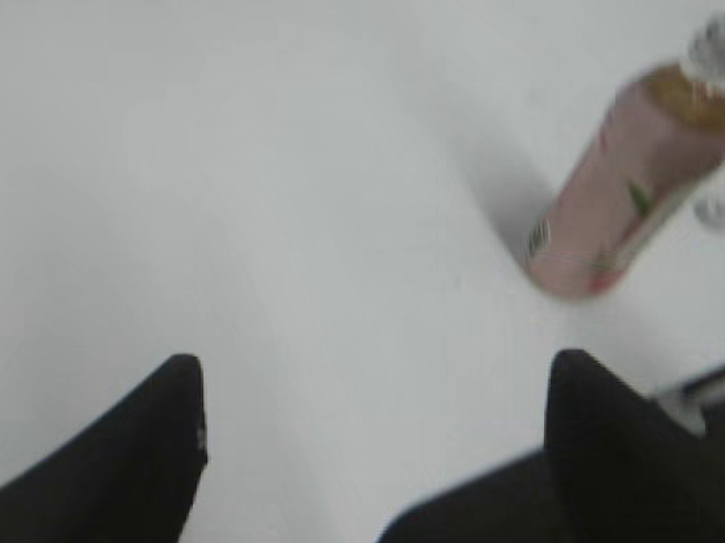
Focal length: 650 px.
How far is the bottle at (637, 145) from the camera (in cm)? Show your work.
Actual size ~ 5.1 cm
Endpoints: (606, 116), (690, 193)
Size in pixels = sqrt((690 - 606)**2 + (193 - 116)**2) = 114 px
Depth = focal length * actual size / size in pixels = 650 * 5.1 / 114 = 29.1 cm
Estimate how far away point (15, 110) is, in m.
0.44
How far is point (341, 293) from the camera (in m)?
0.38
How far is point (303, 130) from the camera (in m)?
0.45
